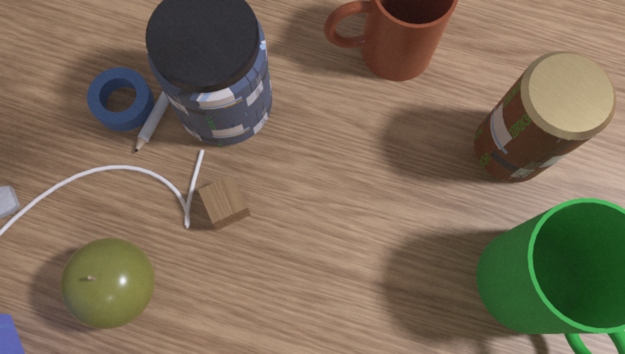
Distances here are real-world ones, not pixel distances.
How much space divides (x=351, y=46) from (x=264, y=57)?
0.119 meters

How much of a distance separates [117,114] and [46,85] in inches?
3.24

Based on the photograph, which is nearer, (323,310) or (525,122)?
(525,122)

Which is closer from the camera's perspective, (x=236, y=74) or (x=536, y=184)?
(x=236, y=74)

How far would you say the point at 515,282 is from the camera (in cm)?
39.6

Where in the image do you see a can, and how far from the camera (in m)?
[545, 116], 0.391 m

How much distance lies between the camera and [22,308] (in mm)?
470

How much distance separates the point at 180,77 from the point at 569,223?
305mm

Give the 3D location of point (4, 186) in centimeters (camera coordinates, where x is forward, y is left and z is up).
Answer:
(48.7, 25.8, -0.8)

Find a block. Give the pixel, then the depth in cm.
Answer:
[224,202], 46.5 cm

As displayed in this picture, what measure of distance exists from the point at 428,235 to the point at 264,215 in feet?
0.459

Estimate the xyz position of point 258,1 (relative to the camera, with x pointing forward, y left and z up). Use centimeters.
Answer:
(54.8, 5.1, 16.6)

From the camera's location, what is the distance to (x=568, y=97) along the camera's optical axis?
1.294 ft

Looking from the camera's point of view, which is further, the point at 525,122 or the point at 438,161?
the point at 438,161

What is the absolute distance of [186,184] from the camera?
50.0 centimetres

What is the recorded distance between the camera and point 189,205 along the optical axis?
0.492 metres

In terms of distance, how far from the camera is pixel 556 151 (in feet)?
1.365

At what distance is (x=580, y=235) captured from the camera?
0.448 meters

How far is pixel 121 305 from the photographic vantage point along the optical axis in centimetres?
41.9
